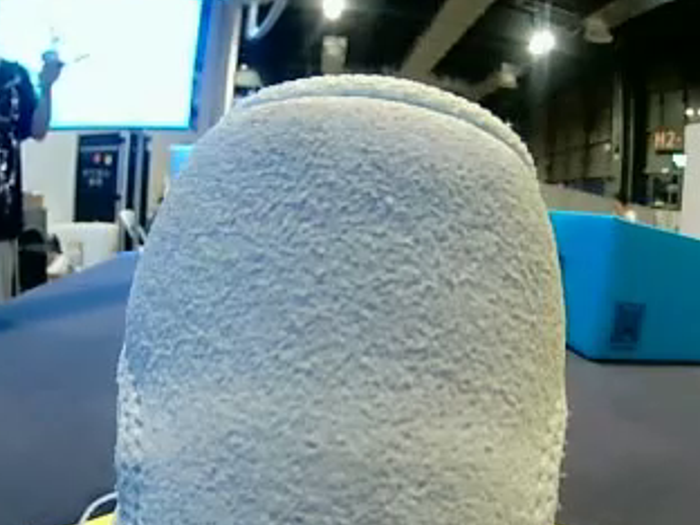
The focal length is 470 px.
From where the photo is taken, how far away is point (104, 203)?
4.063m

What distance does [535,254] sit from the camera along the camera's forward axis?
0.219ft

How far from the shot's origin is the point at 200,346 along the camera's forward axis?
58 mm

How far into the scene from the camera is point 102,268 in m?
0.714

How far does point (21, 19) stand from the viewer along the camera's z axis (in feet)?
4.779

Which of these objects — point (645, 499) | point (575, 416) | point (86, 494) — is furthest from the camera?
point (575, 416)

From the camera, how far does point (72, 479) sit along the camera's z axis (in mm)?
162

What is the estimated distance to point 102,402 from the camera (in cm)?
24.2

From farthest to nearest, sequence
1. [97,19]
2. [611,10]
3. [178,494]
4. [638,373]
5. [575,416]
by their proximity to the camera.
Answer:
[611,10] > [97,19] > [638,373] > [575,416] > [178,494]

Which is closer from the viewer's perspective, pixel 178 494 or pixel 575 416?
pixel 178 494

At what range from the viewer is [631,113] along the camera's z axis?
5577 mm

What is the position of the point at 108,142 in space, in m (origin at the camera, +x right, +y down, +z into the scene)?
(-2.278, -1.236, 4.049)

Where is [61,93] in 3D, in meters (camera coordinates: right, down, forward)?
(-1.139, -0.739, 1.581)

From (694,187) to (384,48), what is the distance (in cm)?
461.8

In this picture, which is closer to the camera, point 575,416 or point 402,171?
point 402,171

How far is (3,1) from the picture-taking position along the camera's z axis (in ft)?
4.583

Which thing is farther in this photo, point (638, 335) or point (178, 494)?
point (638, 335)

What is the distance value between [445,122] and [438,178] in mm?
12

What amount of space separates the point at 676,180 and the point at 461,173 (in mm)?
6578

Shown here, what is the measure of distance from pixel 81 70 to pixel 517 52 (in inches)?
255.26

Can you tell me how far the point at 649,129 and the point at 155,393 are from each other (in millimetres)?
7072

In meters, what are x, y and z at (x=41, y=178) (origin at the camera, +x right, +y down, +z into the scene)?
(-2.859, -0.906, 3.734)

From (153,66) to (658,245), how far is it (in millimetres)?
1877
